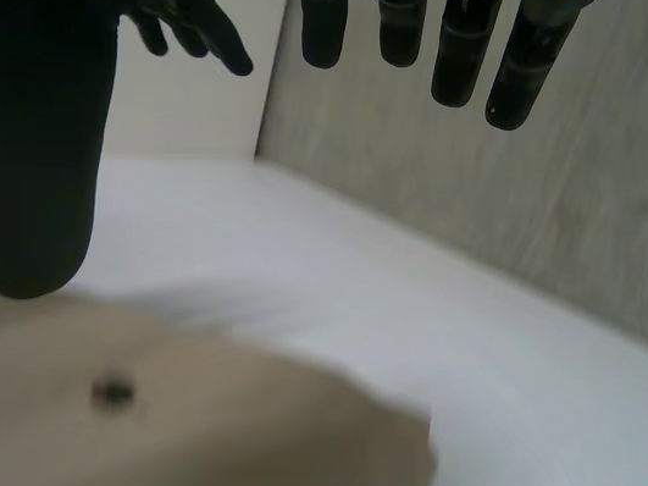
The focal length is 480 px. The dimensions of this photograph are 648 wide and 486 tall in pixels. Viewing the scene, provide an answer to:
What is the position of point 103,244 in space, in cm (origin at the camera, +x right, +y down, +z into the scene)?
(-21.6, 0.2, 46.1)

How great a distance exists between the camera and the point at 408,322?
0.48 meters

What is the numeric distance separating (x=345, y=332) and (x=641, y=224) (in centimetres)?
39.4

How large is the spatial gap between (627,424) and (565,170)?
329mm

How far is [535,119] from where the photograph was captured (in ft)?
2.09

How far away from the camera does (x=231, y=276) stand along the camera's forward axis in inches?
18.53

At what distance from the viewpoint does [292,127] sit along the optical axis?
0.93 meters

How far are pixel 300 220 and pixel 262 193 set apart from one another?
0.11 meters

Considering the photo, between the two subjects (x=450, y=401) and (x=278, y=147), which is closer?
(x=450, y=401)

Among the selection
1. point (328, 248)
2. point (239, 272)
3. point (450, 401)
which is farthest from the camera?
point (328, 248)

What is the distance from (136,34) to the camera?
0.72 meters

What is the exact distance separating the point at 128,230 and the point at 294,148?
0.48 meters

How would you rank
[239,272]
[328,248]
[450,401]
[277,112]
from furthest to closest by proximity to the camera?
[277,112]
[328,248]
[239,272]
[450,401]

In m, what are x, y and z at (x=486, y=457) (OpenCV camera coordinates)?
(0.108, 0.143, 0.326)

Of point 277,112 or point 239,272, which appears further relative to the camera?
point 277,112

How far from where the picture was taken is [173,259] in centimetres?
47.3

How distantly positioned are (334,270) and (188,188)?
270mm

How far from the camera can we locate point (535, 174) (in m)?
0.64

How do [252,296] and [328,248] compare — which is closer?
[252,296]

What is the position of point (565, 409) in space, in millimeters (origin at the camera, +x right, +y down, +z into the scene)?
(199, 137, 403)

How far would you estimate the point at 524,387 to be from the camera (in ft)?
1.38

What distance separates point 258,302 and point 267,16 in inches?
25.57

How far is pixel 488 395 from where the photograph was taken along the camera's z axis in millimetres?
395
